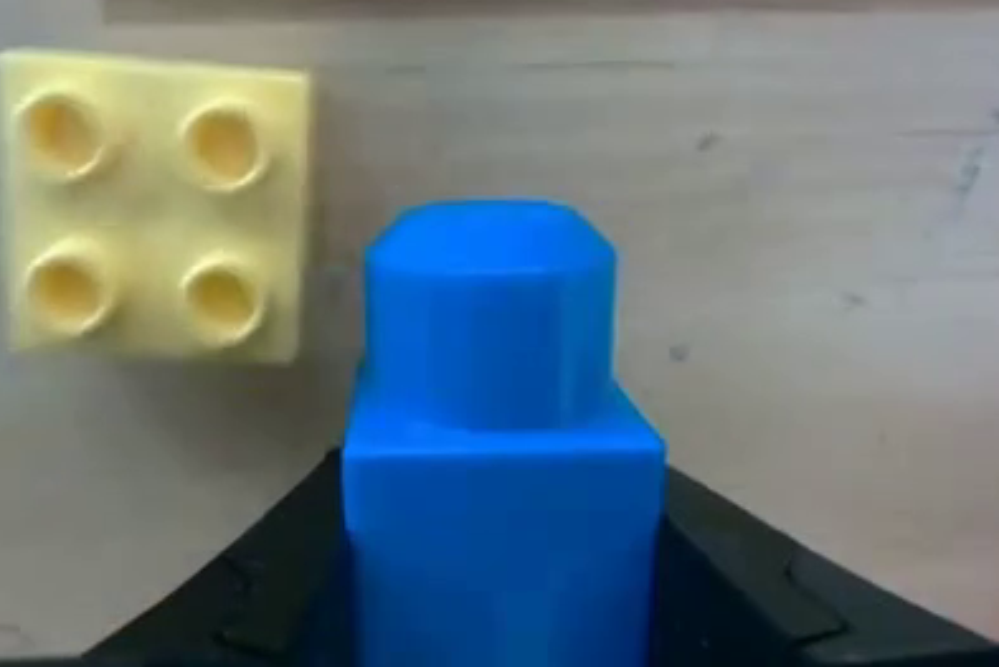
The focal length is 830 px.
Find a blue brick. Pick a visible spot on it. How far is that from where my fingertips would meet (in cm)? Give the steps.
Where the fingertips would meet: at (504, 495), depth ≈ 10.9 cm
Blue brick: at (503, 455), depth ≈ 8.0 cm
Ahead = object depth − fingertip depth = 8.0 − 10.9 = -2.9 cm
Right of the fingertips ≈ -0.3 cm
Down from the fingertips ≈ -0.9 cm
Distance = √(ahead² + right² + down²) = √((-2.9)² + (-0.3)² + (-0.9)²) = 3.1 cm
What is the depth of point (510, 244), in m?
0.08
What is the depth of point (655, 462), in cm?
8.2
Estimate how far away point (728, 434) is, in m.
0.12
